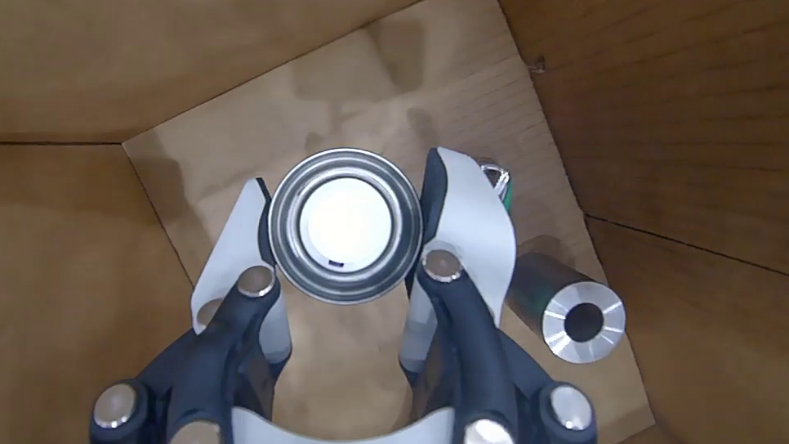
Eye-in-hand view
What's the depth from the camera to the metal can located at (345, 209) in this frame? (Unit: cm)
roughly 10.1 centimeters
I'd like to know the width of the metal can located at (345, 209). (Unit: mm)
roughly 40 millimeters
